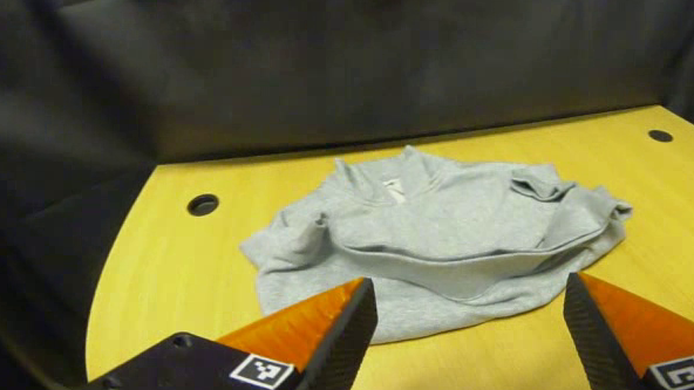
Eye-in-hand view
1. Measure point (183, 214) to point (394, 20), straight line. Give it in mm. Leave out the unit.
441
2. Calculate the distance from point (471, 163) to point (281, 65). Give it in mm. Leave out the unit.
320
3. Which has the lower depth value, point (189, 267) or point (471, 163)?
point (189, 267)
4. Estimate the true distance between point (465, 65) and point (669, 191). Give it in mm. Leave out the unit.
392
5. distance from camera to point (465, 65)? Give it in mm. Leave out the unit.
521
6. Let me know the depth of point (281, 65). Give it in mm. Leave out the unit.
510
